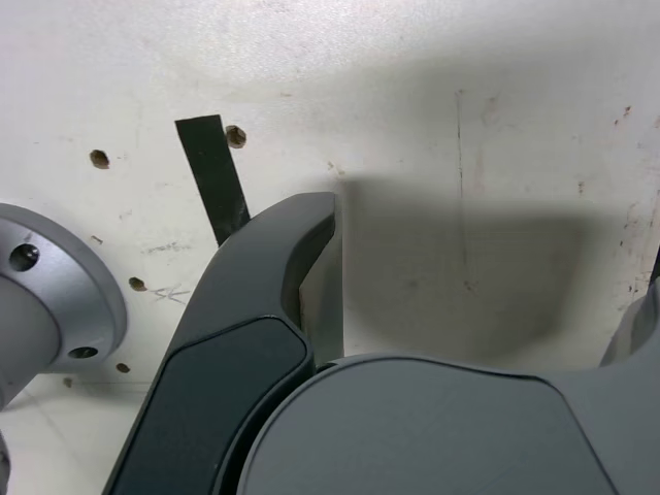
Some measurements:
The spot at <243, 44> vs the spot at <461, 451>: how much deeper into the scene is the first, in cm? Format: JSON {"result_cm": 9.2}
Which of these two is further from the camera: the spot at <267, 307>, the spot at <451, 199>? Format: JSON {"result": "spot at <451, 199>"}
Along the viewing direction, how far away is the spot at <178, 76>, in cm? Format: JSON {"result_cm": 15.1}
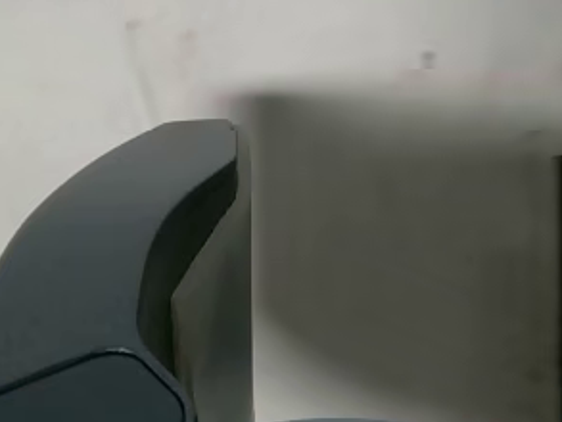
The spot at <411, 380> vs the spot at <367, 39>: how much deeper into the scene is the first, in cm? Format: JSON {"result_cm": 4.6}
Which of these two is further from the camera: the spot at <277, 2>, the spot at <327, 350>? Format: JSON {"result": "spot at <327, 350>"}
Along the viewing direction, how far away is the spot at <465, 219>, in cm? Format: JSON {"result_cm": 15.5}
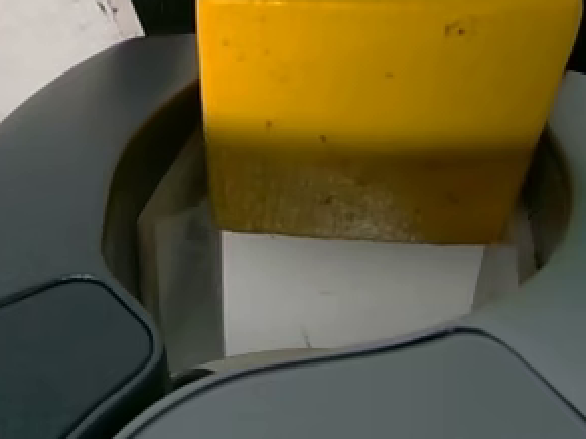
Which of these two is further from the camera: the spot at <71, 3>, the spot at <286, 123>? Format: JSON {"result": "spot at <71, 3>"}
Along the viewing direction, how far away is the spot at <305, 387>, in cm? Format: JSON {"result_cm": 6.4}
